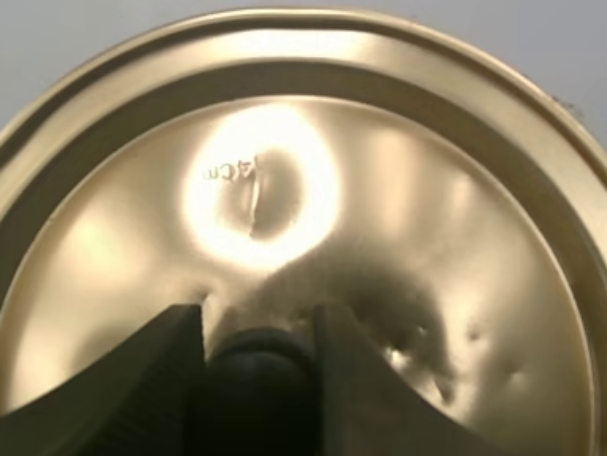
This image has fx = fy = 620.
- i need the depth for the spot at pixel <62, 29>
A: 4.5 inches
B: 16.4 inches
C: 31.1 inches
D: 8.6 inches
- B: 16.4 inches
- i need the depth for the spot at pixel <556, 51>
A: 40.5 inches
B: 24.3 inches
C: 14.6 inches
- C: 14.6 inches
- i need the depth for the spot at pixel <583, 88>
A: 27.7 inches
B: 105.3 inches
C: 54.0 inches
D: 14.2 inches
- D: 14.2 inches
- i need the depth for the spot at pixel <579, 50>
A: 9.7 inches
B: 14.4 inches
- B: 14.4 inches
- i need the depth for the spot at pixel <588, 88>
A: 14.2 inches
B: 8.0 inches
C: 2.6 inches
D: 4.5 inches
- A: 14.2 inches
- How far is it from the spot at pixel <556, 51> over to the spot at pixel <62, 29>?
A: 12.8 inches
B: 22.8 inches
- A: 12.8 inches
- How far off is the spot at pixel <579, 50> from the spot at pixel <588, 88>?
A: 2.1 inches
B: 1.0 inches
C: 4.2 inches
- B: 1.0 inches
